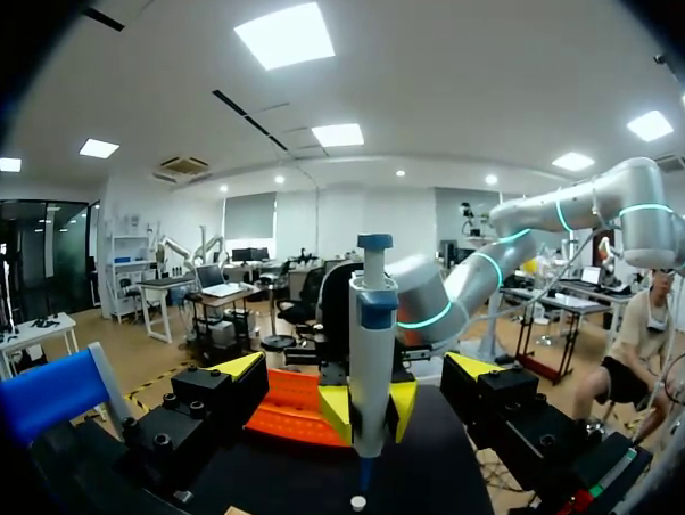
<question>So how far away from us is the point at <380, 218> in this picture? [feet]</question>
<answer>16.8 ft</answer>
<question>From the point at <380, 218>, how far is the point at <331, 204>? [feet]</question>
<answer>3.7 ft</answer>
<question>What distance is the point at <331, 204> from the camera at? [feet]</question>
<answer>17.3 ft</answer>
